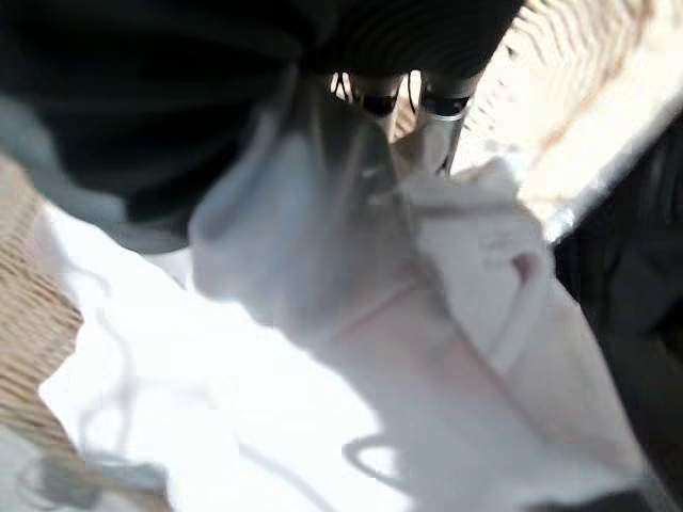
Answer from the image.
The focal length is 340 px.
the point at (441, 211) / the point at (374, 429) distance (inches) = 2.5
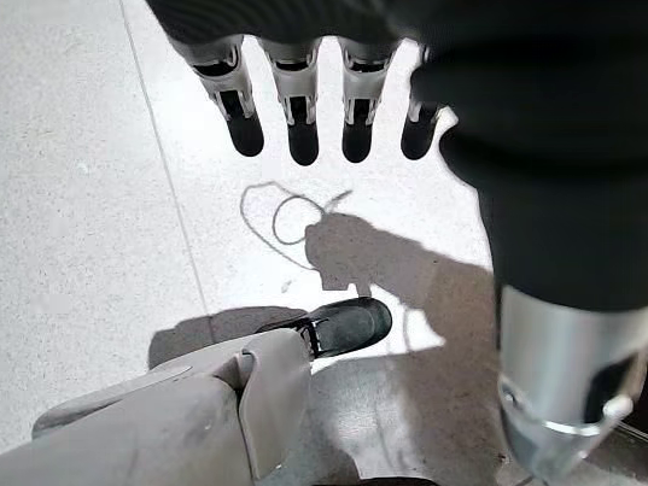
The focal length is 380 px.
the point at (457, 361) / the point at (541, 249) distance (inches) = 18.6
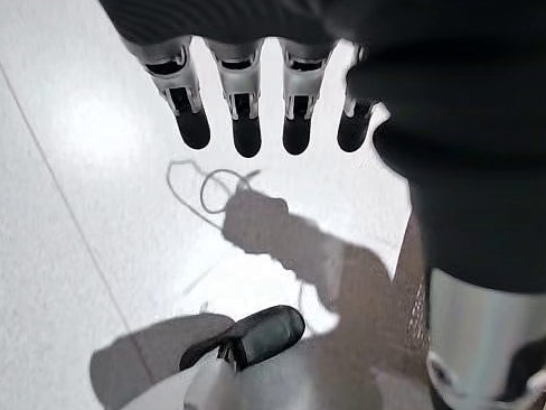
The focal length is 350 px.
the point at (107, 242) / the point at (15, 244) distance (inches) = 5.2
